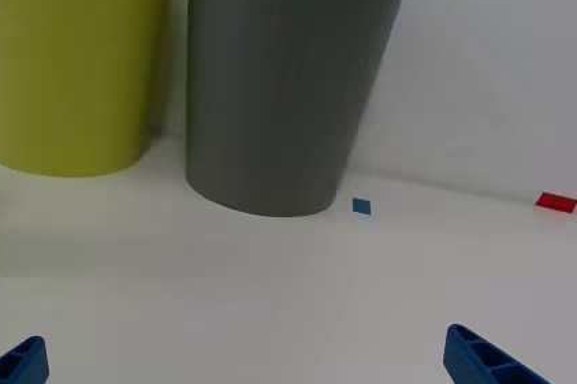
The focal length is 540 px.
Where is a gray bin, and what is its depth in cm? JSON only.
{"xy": [282, 70], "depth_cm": 43.6}
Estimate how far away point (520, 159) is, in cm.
62.6
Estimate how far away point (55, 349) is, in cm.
29.7
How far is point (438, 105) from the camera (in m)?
0.611
